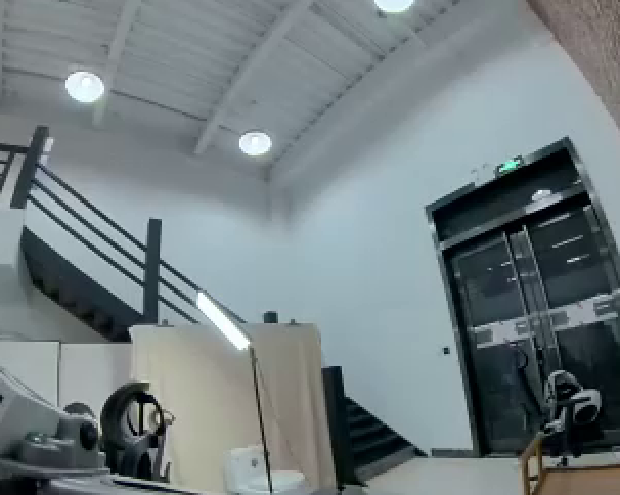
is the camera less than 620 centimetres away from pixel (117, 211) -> yes
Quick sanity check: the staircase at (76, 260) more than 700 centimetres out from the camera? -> no
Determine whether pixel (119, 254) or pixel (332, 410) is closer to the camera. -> pixel (332, 410)
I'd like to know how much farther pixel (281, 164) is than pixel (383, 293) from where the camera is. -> around 241 centimetres
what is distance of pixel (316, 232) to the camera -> around 553 centimetres
